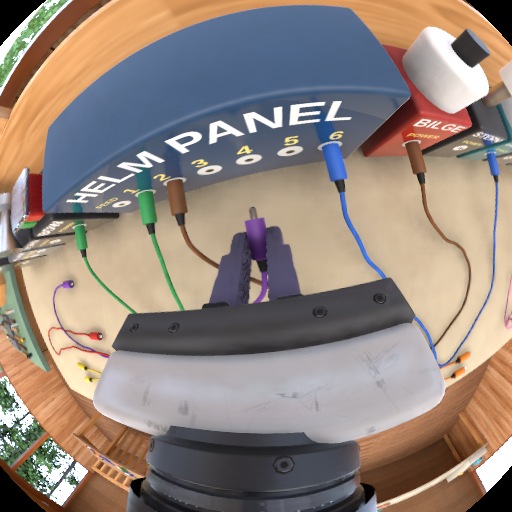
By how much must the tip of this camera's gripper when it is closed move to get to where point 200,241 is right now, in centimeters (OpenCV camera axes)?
(-6.4, -0.4, 6.4)

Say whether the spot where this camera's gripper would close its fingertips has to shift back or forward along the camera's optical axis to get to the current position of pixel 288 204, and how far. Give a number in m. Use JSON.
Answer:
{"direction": "forward", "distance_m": 0.046}

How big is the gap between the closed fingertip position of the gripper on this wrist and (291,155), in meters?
0.079

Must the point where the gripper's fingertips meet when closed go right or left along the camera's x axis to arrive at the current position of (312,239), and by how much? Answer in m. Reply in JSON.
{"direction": "right", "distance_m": 0.057}

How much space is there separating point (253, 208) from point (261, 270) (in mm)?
46

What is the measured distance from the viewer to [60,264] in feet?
0.855

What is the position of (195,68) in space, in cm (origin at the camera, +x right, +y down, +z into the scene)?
(-3.1, -9.6, 6.7)

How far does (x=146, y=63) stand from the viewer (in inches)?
2.65

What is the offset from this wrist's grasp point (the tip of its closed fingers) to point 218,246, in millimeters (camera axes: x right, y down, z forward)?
(-43, 1, 62)

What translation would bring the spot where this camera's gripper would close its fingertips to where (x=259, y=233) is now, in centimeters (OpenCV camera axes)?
(0.0, -0.4, -1.1)

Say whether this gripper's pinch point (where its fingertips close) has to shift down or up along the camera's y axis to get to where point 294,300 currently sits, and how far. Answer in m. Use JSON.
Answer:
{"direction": "down", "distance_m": 0.027}

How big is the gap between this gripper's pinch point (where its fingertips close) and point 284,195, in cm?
7.3

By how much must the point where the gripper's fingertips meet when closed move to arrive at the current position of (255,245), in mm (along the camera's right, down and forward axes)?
(-2, 4, -10)

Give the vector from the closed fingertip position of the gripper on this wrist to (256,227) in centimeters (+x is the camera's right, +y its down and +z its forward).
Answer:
(-0.2, -0.8, -1.2)

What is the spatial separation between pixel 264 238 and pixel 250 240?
0.033ft

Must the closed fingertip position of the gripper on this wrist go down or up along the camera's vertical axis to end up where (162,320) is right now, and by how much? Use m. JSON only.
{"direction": "down", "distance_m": 0.037}

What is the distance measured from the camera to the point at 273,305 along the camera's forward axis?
65 millimetres

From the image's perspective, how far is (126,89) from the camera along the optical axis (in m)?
0.072

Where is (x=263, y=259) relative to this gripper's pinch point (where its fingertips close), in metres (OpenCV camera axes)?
(0.003, 0.014, -0.008)
